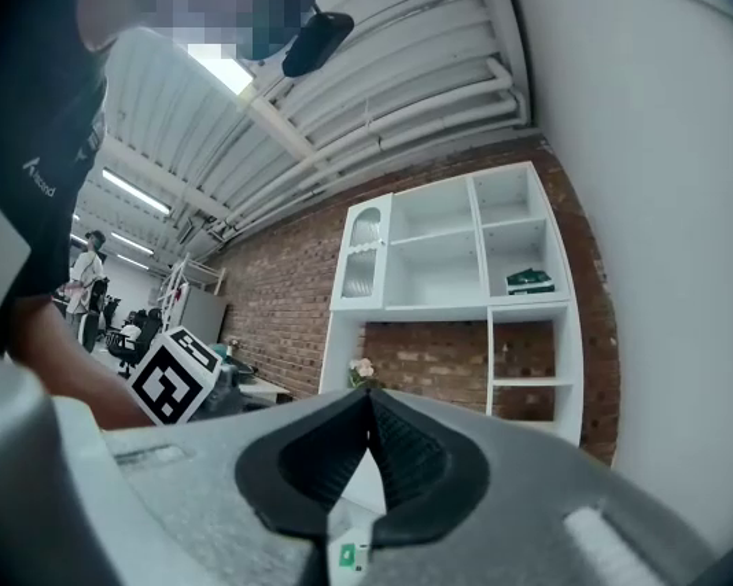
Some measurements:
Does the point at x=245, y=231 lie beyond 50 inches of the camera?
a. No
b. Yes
b
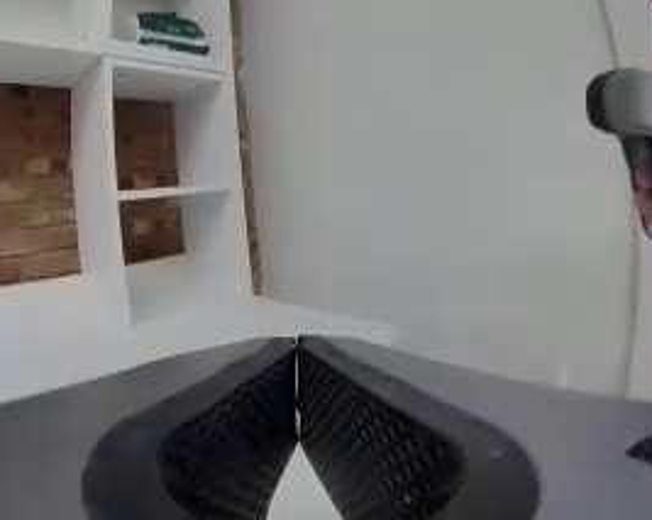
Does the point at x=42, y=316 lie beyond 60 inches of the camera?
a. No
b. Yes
a
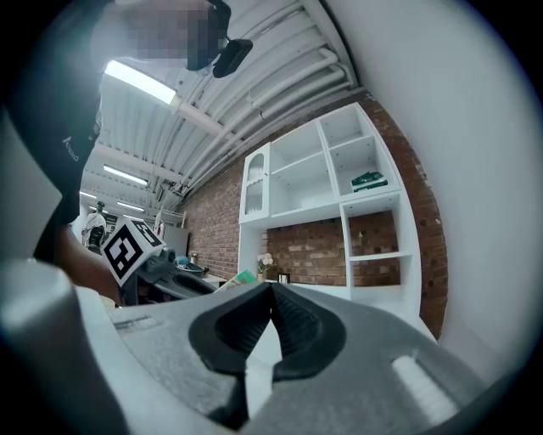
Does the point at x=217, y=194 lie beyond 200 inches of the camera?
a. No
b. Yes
a
